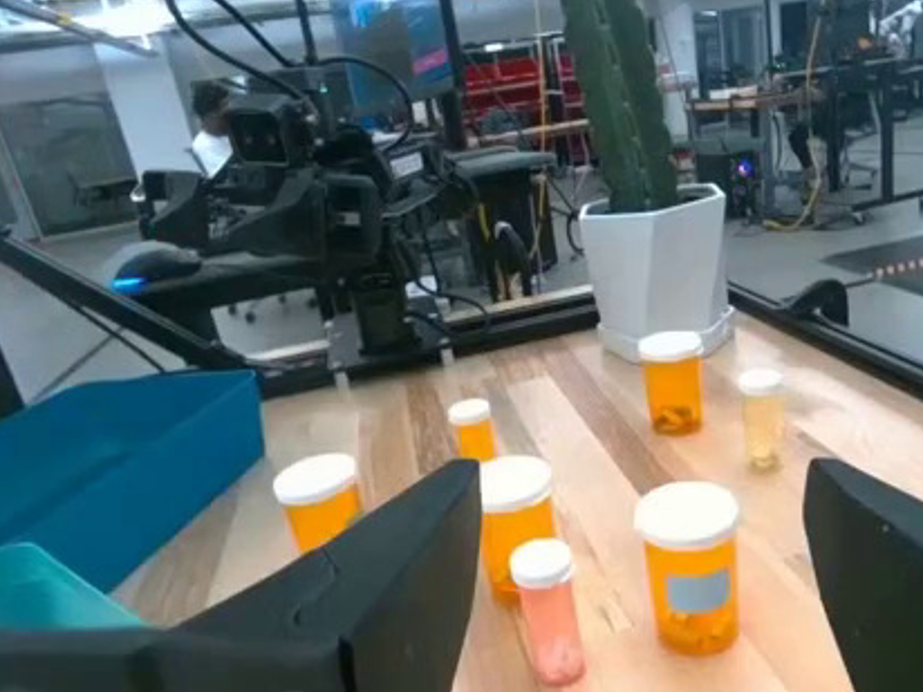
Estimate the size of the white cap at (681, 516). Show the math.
Physical size ≈ 4.5 cm
Edge pixels: (635, 516), (738, 516)
Apparent size = 738 - 635 = 103 px
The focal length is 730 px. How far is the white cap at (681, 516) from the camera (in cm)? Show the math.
Depth = focal length · physical size / apparent size = 730 · 4.5 / 103 = 31.9 cm
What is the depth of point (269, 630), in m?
0.060
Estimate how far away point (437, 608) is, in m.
0.092
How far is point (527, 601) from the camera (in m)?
0.309
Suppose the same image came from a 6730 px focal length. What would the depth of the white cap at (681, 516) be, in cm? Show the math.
Depth = focal length · physical size / apparent size = 6730 · 4.5 / 103 = 294.0 cm
